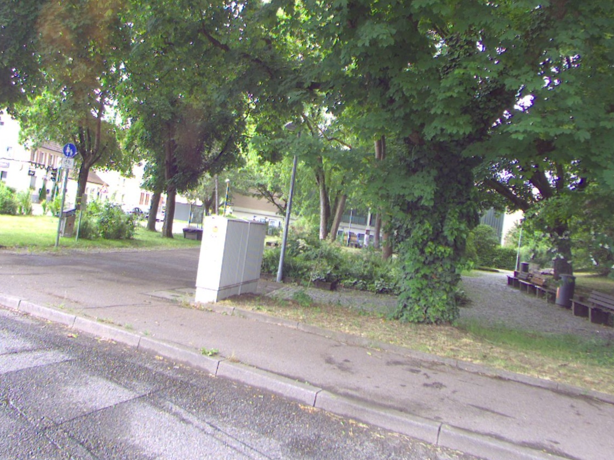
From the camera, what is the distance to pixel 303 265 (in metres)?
15.0

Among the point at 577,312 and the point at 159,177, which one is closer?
the point at 577,312

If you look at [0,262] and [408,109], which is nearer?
[408,109]

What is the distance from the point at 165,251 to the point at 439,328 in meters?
13.6

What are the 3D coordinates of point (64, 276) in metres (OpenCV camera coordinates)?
(-4.44, 0.82, 9.51)

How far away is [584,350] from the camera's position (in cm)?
894

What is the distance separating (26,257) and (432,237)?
29.5 ft

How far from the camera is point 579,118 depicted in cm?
613

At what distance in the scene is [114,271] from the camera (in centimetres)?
1147

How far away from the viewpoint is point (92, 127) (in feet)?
99.1

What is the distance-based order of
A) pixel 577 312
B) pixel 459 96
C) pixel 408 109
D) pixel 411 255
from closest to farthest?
pixel 459 96 < pixel 408 109 < pixel 411 255 < pixel 577 312

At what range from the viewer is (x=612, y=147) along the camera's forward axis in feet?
21.5

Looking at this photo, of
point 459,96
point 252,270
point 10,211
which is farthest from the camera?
point 10,211

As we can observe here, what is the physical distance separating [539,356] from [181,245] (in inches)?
714

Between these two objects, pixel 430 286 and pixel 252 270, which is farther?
pixel 252 270

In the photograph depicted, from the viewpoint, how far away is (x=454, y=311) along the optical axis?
28.7 feet

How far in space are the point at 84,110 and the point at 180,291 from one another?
5.11 meters

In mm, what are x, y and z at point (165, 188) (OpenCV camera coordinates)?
(-7331, -2050, 27107)

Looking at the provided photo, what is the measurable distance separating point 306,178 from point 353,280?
2748cm

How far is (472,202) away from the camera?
8.94 meters

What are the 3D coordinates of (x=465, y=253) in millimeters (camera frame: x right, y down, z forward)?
(2497, 355, 8915)

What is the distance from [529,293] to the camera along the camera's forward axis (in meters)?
23.5

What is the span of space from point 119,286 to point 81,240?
29.9 ft
